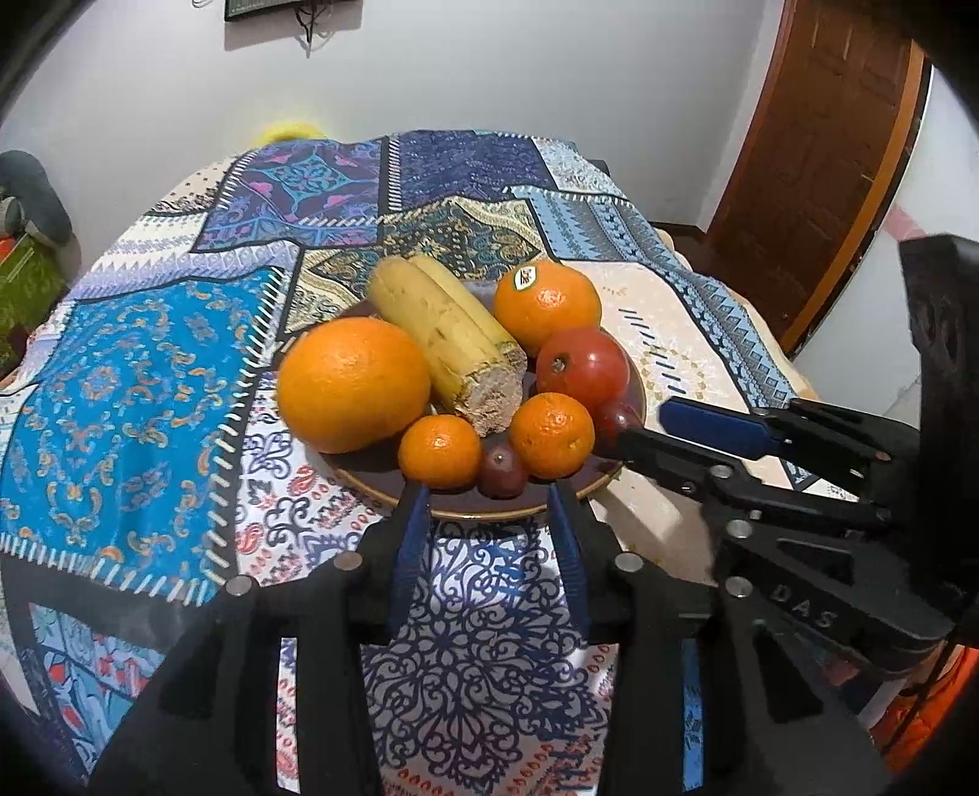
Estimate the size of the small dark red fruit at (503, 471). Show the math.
Physical size ≈ 2.2 cm
Edge pixels: (498, 498), (510, 445)
Size in the image = √((510 − 498)² + (498 − 445)²) = 54 px
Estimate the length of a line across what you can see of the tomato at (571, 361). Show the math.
Physical size ≈ 4.6 cm
Edge pixels: (541, 349), (627, 384)
Size in the image = √((627 − 541)² + (384 − 349)²) = 93 px
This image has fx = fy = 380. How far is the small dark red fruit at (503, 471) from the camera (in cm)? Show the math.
Distance = focal length × physical size ÷ size in the image = 380 × 2.2 ÷ 54 = 15.5 cm
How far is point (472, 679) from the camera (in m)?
0.12
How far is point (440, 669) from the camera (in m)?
0.12
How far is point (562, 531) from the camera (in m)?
0.10
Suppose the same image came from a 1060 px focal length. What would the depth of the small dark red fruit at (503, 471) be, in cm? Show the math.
Distance = focal length × physical size ÷ size in the image = 1060 × 2.2 ÷ 54 = 43.2 cm
